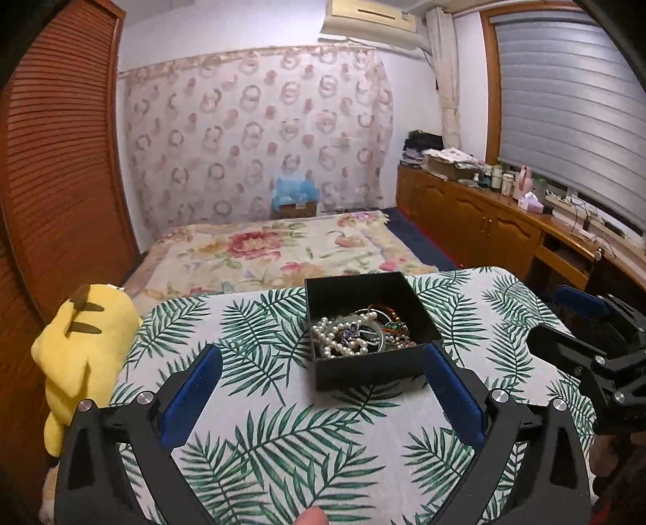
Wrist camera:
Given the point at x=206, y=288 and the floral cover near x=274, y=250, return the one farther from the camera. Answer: The floral cover near x=274, y=250 is further.
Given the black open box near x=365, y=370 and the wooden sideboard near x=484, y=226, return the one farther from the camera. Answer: The wooden sideboard is further.
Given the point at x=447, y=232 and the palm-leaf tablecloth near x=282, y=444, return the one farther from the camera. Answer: The point at x=447, y=232 is further.
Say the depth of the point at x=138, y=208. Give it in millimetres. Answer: About 1682 millimetres.
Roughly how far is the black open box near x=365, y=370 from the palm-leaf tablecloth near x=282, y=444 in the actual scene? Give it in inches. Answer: ~4.1 inches
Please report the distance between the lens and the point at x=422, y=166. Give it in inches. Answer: Roughly 72.5 inches.
